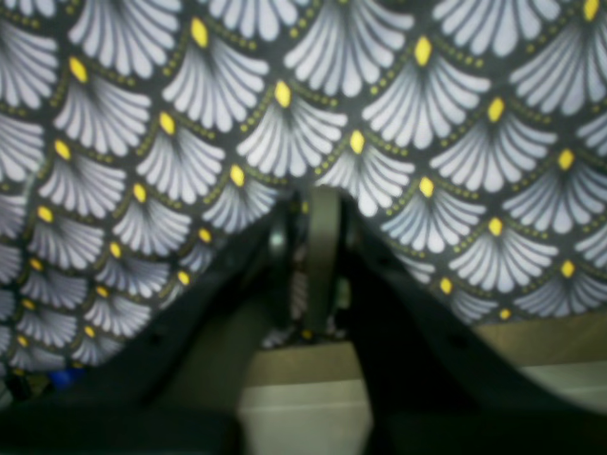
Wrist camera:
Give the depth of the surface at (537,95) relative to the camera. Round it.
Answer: 0.09 metres
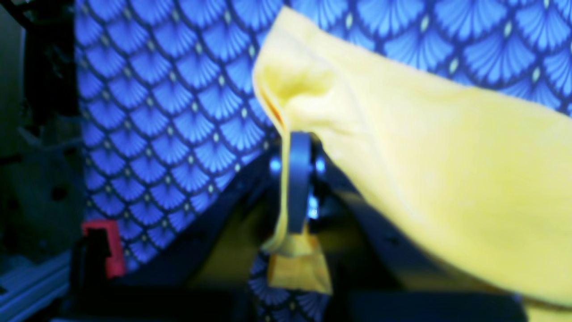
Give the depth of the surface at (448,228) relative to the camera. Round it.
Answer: 0.13 metres
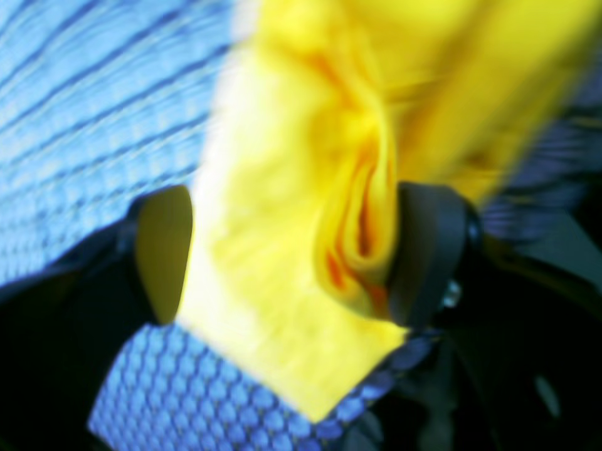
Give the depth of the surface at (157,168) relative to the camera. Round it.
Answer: 0.23 metres
